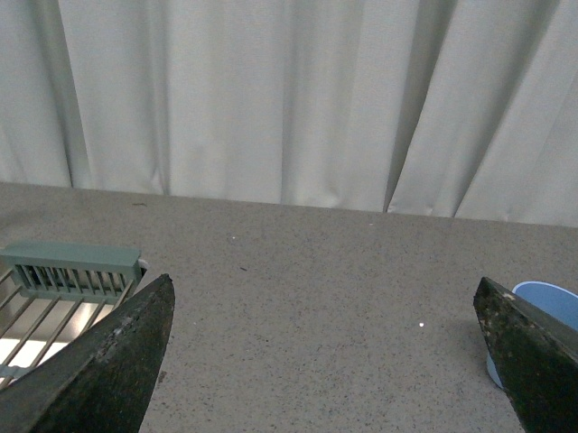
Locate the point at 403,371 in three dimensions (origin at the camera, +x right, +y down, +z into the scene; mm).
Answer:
(124, 162, 389)

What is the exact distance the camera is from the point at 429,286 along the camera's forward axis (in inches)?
19.82

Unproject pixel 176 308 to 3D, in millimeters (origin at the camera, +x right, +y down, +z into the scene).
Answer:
(-139, 106, 445)

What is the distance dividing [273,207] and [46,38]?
0.442 m

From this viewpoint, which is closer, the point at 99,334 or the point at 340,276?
the point at 99,334

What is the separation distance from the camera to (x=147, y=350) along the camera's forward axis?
0.273 ft

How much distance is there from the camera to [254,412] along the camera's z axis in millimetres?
341

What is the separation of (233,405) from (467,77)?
1.728 ft

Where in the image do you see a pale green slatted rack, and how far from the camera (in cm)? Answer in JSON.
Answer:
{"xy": [71, 271], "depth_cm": 48.3}

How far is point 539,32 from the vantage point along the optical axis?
482 millimetres

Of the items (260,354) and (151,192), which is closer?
(260,354)

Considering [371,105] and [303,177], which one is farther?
[303,177]

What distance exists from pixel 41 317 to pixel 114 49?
39.5 cm

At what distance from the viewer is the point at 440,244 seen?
58.8cm

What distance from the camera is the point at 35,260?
472mm

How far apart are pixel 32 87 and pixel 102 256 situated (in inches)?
12.69

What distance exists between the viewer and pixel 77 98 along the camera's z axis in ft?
1.887

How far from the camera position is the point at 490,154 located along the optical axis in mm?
574
